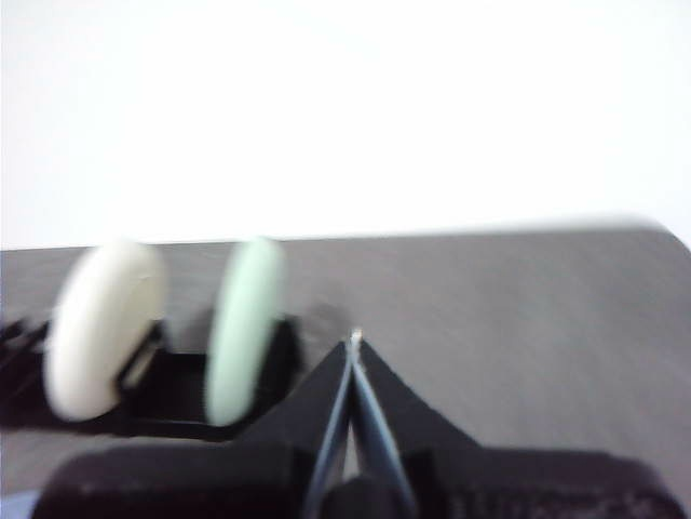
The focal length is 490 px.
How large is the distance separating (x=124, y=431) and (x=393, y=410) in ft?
1.739

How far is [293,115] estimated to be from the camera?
763 millimetres

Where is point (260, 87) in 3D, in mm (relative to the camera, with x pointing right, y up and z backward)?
(-143, 261, -745)

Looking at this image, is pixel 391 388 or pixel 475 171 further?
pixel 475 171

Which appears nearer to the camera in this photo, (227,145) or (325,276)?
(325,276)

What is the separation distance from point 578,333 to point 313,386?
57.2 cm

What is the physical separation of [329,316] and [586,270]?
37.3cm

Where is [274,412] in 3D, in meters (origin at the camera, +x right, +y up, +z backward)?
(-0.015, -0.028, -0.090)

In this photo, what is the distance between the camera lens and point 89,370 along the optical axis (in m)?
0.445

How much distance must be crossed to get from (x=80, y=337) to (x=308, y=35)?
0.502 m

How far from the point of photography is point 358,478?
0.378 ft

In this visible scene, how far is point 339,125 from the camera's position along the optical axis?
765 millimetres

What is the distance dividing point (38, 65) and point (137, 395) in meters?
0.570

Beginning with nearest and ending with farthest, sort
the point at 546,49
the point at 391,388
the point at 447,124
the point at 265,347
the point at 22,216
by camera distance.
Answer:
the point at 391,388 < the point at 265,347 < the point at 546,49 < the point at 447,124 < the point at 22,216

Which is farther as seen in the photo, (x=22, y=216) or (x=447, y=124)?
(x=22, y=216)

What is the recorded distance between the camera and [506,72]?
69.5 cm

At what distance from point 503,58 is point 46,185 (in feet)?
2.627

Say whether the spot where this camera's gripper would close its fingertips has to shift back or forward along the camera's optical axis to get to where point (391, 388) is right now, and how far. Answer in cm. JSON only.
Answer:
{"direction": "back", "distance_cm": 3.4}

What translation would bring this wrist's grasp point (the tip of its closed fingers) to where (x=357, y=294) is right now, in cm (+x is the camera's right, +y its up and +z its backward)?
(0.5, -2.7, -56.6)

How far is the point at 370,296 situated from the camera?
694mm

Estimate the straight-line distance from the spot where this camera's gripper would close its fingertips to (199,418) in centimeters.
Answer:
43.8

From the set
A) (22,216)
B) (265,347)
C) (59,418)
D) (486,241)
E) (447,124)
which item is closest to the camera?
(265,347)

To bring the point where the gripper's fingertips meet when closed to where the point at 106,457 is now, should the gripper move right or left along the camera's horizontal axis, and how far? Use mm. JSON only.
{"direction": "left", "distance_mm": 28}

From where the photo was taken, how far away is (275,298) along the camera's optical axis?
48.5cm

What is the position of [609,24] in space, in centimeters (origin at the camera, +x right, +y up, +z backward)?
(33.8, 31.0, -64.7)

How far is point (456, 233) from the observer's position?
2.707 ft

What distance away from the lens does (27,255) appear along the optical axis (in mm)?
893
